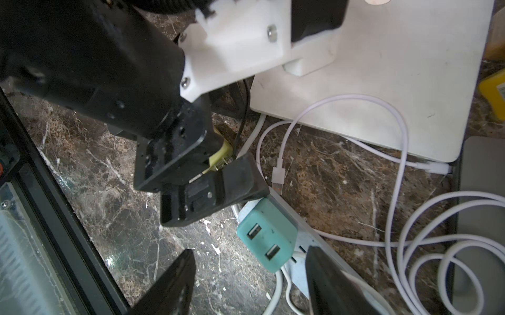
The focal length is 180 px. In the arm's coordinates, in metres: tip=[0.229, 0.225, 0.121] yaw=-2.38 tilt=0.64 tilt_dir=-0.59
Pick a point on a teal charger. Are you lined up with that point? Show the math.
Teal charger: pixel (267, 232)
Spot straight below the gripper: (259, 239)
Gap right in the picture ≈ 0.006 m
Gap up in the picture ≈ 0.004 m
Picture right, in the arm's axes = (cos(yaw), sin(yaw)) = (cos(-2.38), sin(-2.38)) = (-0.724, -0.690)
Picture up, in the arm's axes = (-sin(yaw), cos(yaw)) = (0.690, -0.724)
Move = gap right × picture right + gap up × picture up = 0.006 × (-0.724, -0.690) + 0.004 × (0.690, -0.724) = (-0.002, -0.007) m
Goal = tip + move = (0.229, 0.225) + (-0.002, -0.007) = (0.227, 0.218) m
Length of the move = √((-0.002)² + (-0.007)²) = 0.007 m
Lined up (within 0.02 m)? 0.007 < 0.02, so yes
